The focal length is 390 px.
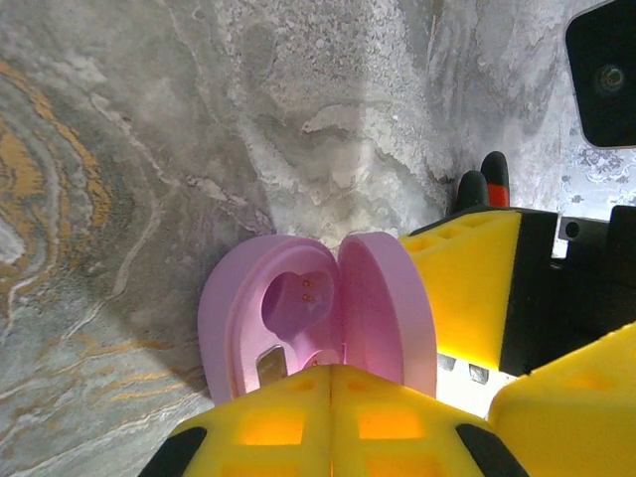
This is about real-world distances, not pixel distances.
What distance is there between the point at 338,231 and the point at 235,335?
0.197ft

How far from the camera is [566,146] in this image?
1.514 ft

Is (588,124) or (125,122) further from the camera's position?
(588,124)

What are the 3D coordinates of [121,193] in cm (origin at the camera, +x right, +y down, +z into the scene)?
(-3.9, -0.9, 7.4)

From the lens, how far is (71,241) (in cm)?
6.9

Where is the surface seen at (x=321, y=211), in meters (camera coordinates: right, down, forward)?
(0.000, -0.009, 0.123)

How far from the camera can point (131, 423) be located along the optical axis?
8.5 cm

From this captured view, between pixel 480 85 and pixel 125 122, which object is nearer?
pixel 125 122

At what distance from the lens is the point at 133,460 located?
0.285 ft

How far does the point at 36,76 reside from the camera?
0.199 feet

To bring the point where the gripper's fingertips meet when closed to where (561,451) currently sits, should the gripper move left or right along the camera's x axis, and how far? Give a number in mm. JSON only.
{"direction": "right", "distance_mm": 34}

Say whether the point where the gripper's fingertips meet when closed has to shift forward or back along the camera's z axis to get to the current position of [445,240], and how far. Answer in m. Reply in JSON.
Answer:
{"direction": "forward", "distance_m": 0.035}

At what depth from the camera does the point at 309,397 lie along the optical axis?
7.3 cm

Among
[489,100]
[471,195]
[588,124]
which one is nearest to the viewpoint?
[588,124]

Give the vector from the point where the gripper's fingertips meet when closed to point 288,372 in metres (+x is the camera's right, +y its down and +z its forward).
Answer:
(-0.010, -0.003, 0.001)

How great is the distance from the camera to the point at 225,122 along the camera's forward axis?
0.292ft

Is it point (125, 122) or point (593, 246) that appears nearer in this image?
point (125, 122)

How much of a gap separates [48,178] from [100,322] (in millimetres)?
29

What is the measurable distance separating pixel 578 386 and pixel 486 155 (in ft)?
0.66

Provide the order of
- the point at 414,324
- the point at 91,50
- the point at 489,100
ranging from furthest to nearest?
the point at 489,100
the point at 414,324
the point at 91,50

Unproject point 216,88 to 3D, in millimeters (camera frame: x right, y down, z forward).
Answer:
(-24, -33, 86)

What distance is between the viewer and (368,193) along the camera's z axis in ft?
0.47

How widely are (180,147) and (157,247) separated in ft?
0.07

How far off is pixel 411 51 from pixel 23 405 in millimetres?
154

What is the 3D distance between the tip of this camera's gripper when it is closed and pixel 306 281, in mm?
25

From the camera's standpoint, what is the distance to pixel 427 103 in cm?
16.5

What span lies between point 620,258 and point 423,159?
0.08 m
